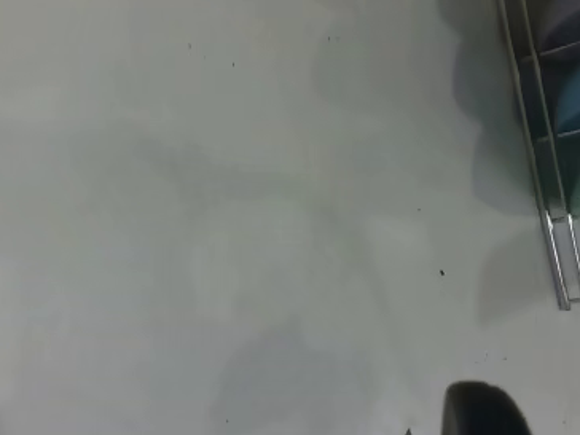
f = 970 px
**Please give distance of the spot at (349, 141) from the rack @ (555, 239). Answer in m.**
0.153 m

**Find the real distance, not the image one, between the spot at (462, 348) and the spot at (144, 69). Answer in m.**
0.175 m

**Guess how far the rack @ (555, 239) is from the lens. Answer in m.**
0.455 m

